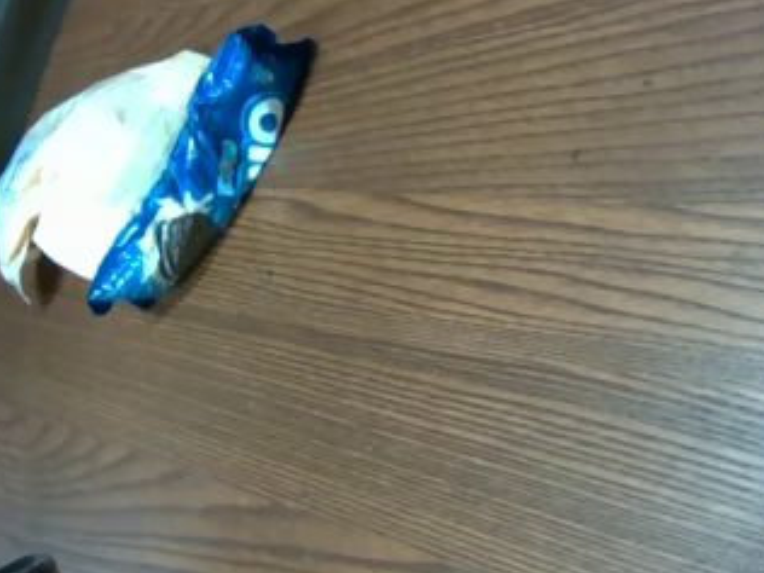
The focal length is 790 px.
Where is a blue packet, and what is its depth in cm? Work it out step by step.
Pixel: (252, 80)
Opposite edges: (136, 304), (277, 37)
Apparent size = √((277 − 136)² + (304 − 37)²) = 302 px
True size ≈ 16.9 cm
Distance from the camera = focal length × true size ÷ apparent size = 790 × 16.9 ÷ 302 = 44.2 cm
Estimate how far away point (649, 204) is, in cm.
32.0
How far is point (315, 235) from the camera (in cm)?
42.0
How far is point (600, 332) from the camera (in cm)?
32.1
